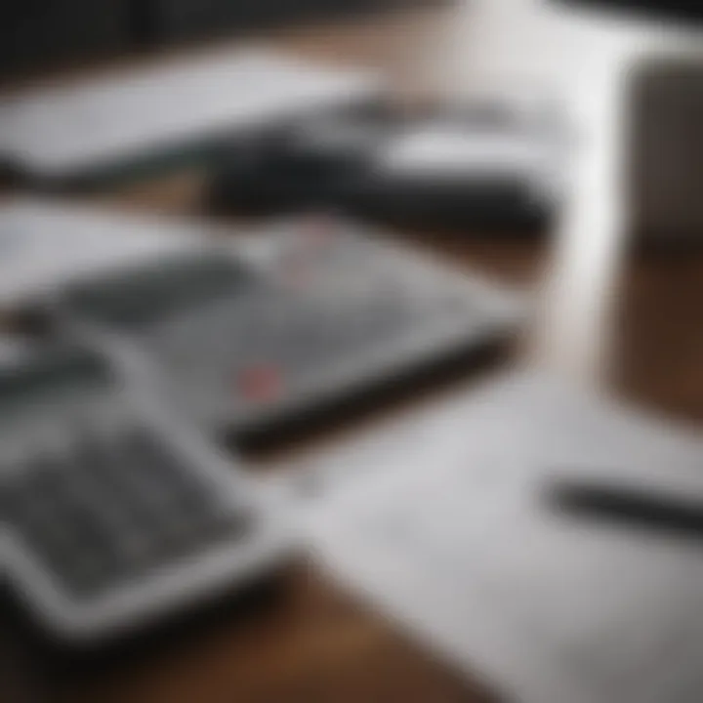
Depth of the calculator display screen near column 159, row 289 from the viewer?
94.8 cm

